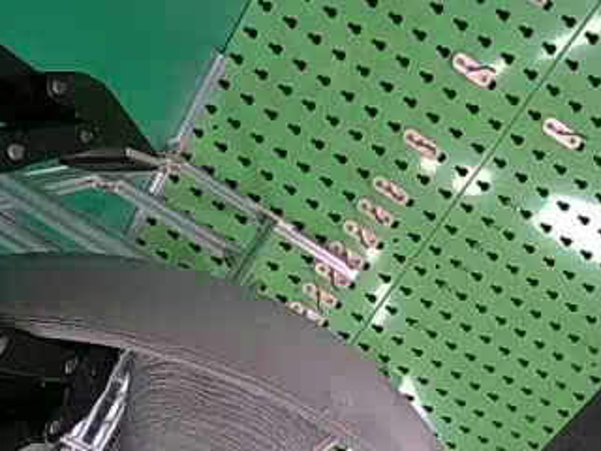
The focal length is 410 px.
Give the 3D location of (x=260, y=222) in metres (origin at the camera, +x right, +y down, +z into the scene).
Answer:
(-0.074, -0.005, 0.758)

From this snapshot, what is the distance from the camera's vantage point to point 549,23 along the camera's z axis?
65.2cm

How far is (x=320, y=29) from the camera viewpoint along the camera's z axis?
0.687m

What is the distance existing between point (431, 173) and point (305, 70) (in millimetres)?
290

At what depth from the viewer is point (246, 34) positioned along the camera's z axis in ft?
2.297

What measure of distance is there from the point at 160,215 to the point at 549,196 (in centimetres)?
66.6

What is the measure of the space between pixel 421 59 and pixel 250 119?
0.315 meters

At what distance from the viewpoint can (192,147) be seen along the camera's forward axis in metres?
0.757

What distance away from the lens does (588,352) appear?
0.787 meters

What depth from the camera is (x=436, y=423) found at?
33.65 inches

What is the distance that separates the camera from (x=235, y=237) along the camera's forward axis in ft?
2.607

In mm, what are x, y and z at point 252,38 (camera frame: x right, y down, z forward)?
(-81, -322, 703)

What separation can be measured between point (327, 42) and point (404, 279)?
1.496 feet

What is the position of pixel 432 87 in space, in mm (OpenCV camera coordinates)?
(231, -240, 693)

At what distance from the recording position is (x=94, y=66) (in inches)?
16.61

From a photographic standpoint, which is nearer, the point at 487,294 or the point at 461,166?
the point at 461,166

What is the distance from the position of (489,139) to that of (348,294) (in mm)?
388

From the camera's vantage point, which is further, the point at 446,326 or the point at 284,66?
the point at 446,326

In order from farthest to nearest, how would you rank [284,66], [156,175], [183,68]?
[156,175], [284,66], [183,68]

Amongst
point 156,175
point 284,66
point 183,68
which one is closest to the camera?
point 183,68

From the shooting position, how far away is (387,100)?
27.76 inches

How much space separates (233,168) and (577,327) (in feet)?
2.448
